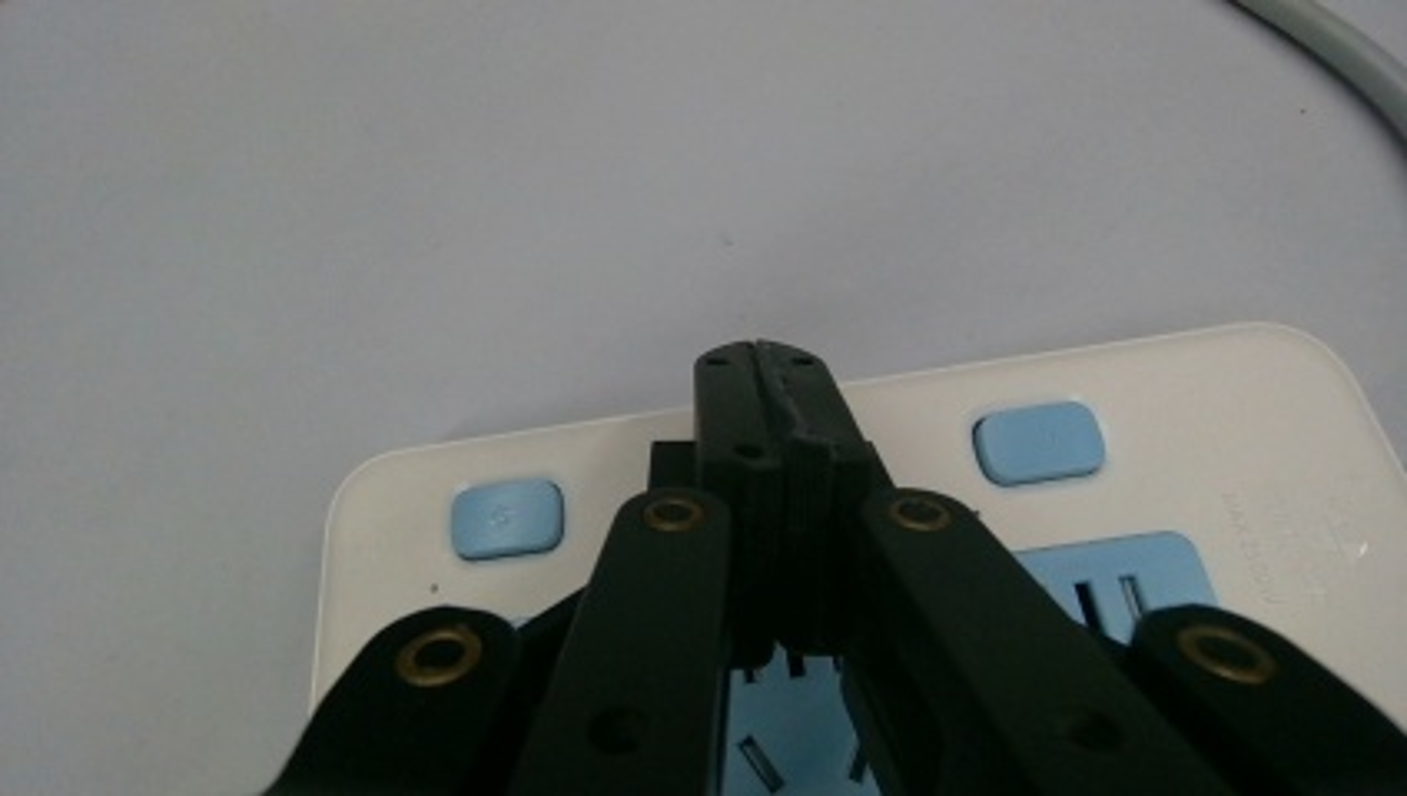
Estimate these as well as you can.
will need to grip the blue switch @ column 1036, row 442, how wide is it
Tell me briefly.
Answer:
Just about 1.1 cm.
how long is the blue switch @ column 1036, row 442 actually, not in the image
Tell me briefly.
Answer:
1.9 cm, roughly.
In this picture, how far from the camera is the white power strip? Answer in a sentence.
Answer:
It's roughly 10.8 cm from the lens.
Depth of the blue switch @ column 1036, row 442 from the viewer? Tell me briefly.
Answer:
About 11.0 cm from the camera.
